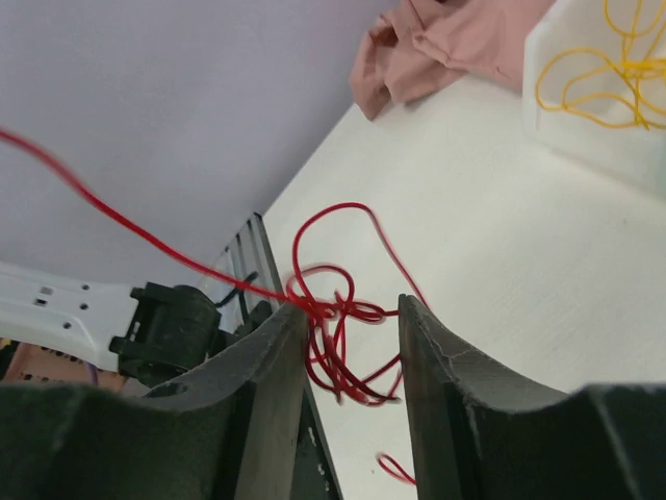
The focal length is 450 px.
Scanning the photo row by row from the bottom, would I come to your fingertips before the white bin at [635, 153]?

yes

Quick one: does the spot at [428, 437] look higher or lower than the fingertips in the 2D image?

lower

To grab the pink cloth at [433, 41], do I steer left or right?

right

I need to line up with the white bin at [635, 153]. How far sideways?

right by 6.0in

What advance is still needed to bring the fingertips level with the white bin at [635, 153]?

~4.4in

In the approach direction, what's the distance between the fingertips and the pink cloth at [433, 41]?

~14.7in

